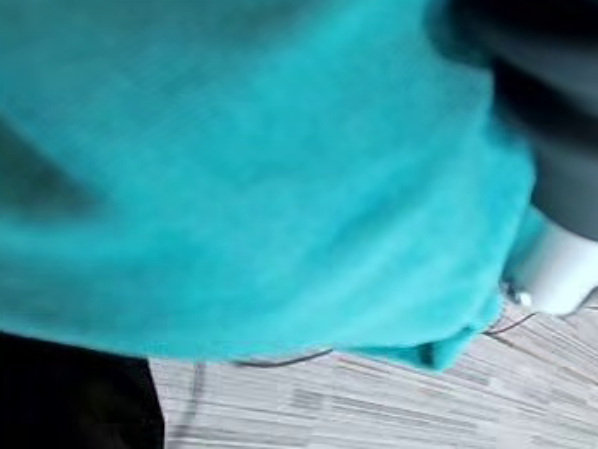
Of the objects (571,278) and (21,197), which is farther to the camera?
(571,278)

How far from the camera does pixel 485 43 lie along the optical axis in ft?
0.198

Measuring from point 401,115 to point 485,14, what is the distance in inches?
0.58

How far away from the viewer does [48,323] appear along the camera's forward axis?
80mm

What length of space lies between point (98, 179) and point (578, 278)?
0.086 metres

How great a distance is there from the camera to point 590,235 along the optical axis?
81mm

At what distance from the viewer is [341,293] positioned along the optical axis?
0.082m

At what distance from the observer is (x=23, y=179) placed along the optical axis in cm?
6.6

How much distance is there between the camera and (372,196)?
0.069 meters

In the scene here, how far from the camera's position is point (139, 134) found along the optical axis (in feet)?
0.199

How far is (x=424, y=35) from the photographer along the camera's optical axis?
0.059 m

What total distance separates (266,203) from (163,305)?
24mm

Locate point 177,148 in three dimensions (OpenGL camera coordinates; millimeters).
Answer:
(-14, 9, -61)

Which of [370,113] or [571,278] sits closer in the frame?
[370,113]

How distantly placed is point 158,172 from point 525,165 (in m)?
0.050

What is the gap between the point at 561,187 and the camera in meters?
0.073

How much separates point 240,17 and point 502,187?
4.5 cm

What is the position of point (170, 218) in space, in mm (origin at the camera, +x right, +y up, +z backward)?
(-16, 1, -68)

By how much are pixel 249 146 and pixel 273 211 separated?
0.41 inches

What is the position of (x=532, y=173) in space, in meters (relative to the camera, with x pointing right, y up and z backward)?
(0.035, 0.008, -0.074)

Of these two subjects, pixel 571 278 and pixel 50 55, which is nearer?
pixel 50 55
